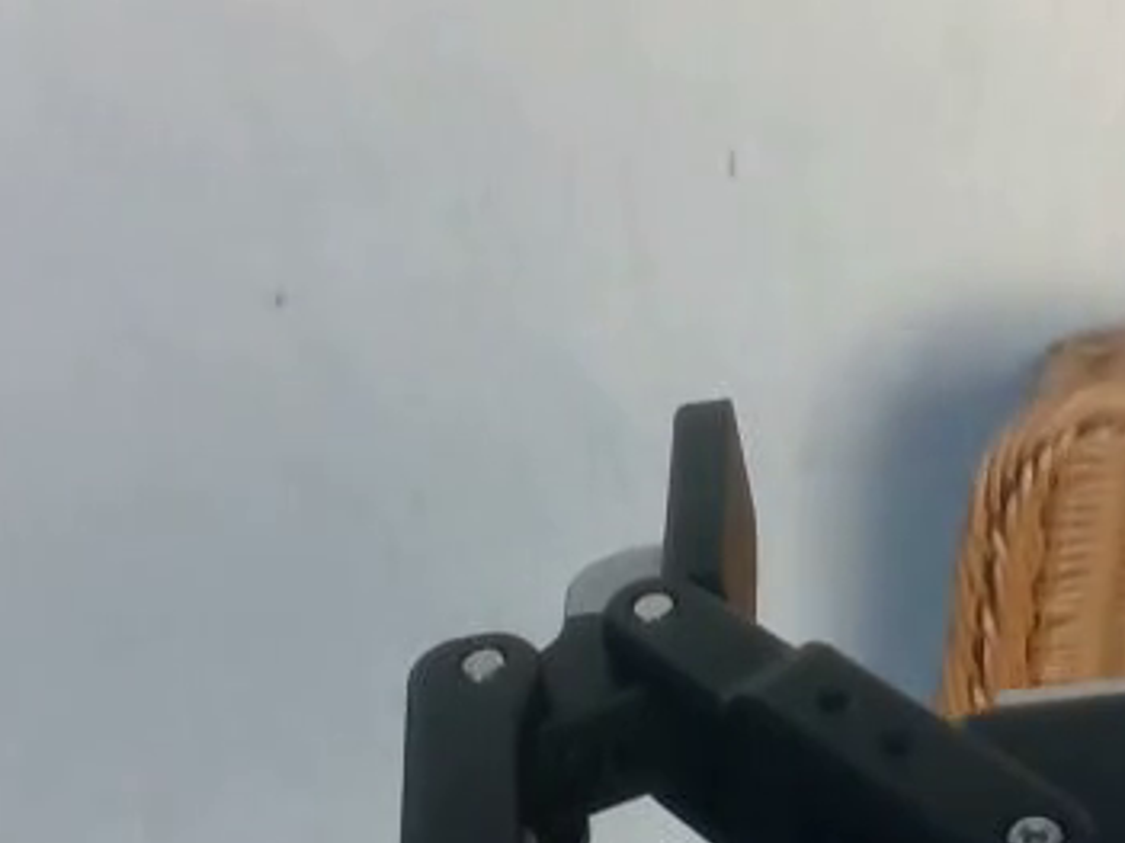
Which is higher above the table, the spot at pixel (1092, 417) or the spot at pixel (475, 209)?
the spot at pixel (1092, 417)
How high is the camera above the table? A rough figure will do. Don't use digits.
forty-three centimetres
